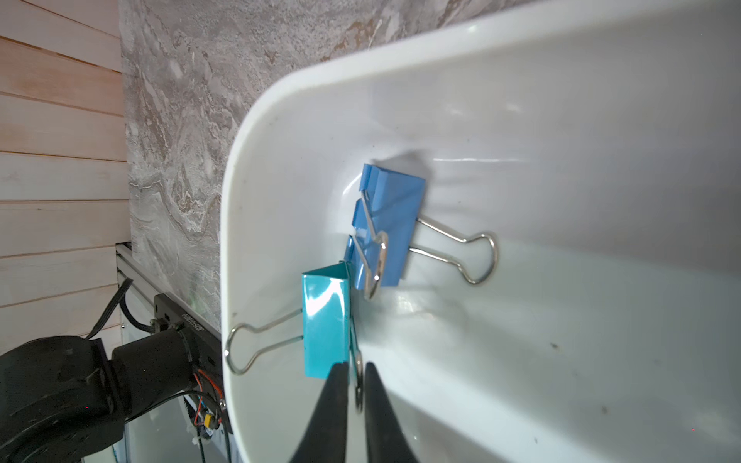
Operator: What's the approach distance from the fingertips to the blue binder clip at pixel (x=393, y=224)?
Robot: 37 millimeters
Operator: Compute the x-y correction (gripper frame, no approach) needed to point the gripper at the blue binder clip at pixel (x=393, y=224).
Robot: 15 millimeters right, 40 millimeters up
